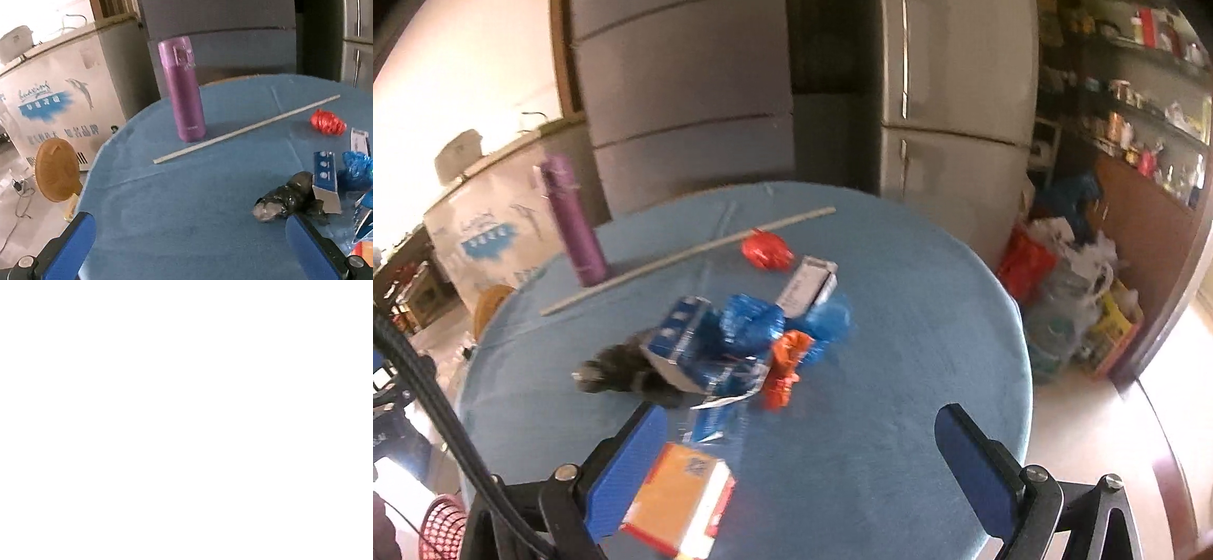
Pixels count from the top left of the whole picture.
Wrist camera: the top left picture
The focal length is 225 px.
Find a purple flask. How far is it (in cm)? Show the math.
Position in the image: (182, 92)
Opposite edges: (168, 93), (198, 86)
Apparent size = √((198 - 168)² + (93 - 86)²) = 31 px
Real size ≈ 6.2 cm
Depth = focal length · real size / apparent size = 225 · 6.2 / 31 = 45.0 cm
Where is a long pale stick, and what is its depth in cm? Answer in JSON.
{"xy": [244, 129], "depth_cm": 50.2}
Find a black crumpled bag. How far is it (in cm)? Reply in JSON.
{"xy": [288, 201], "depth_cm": 27.9}
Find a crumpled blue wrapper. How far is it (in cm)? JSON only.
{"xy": [359, 167], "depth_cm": 27.5}
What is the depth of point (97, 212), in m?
0.37
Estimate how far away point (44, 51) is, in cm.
89.7
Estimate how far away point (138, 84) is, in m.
1.27
